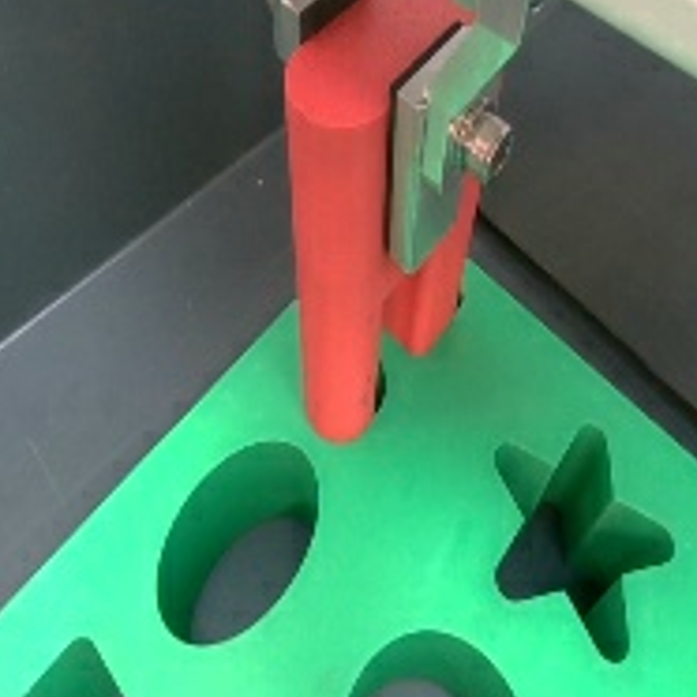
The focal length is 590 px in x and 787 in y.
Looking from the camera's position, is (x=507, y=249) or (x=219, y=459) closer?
(x=219, y=459)

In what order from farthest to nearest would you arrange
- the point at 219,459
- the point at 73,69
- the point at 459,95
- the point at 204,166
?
1. the point at 204,166
2. the point at 73,69
3. the point at 219,459
4. the point at 459,95

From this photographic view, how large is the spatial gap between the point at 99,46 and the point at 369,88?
18.6 cm

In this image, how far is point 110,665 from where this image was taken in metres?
0.164

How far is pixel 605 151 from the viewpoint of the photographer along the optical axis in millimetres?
260

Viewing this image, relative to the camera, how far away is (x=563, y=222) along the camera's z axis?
27.2 cm

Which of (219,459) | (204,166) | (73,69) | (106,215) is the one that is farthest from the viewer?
(204,166)

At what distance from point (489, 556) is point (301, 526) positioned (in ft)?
0.262

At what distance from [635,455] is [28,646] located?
0.190 m

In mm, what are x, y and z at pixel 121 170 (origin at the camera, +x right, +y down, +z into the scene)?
(-108, -64, 275)

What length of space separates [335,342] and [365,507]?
0.162 ft

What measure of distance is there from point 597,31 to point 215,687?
0.813 feet

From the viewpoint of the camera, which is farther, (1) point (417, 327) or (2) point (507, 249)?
(2) point (507, 249)

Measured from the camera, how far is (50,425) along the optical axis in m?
0.249

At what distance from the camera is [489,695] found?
17.9 centimetres

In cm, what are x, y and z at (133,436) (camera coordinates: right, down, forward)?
(-9.1, 2.8, 24.7)

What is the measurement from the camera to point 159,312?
0.274 meters

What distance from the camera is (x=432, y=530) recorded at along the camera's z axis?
0.595ft

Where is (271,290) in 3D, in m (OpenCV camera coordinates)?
(-0.037, -0.021, 0.281)

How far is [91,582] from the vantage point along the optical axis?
0.568 ft

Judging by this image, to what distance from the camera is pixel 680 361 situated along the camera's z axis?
24.9cm

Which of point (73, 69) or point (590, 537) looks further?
point (73, 69)

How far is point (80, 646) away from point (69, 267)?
5.93 inches
